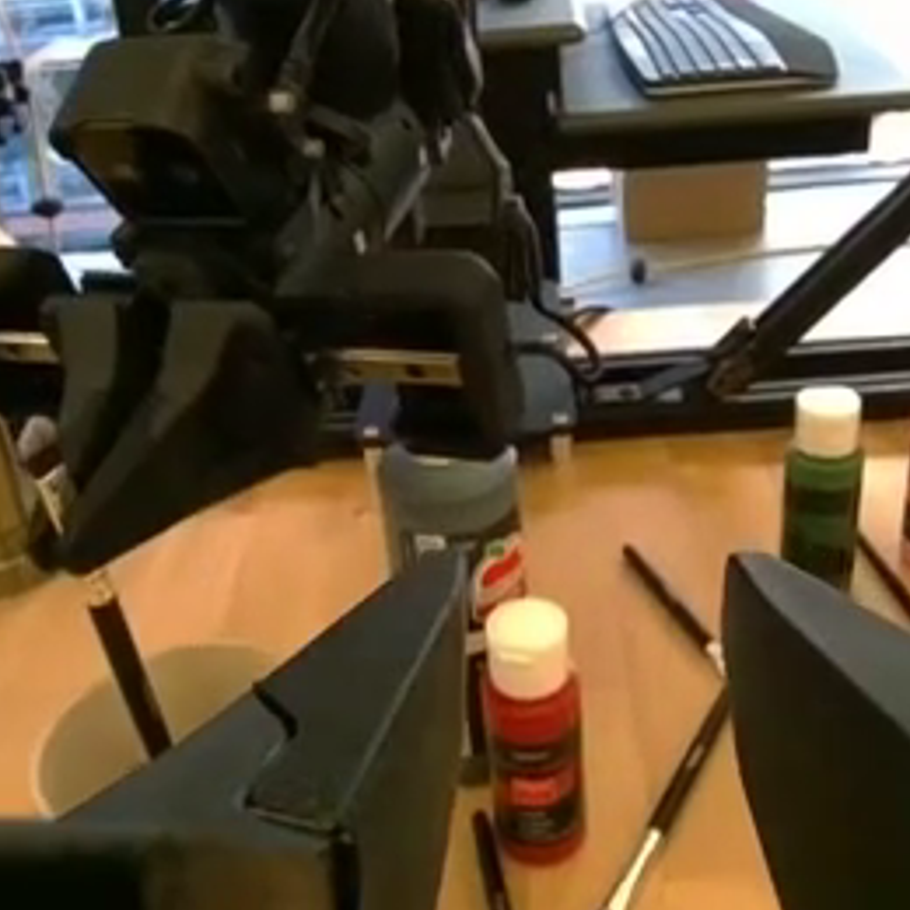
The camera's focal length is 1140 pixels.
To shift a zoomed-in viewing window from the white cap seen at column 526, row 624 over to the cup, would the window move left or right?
left
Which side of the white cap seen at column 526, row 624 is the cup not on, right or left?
right
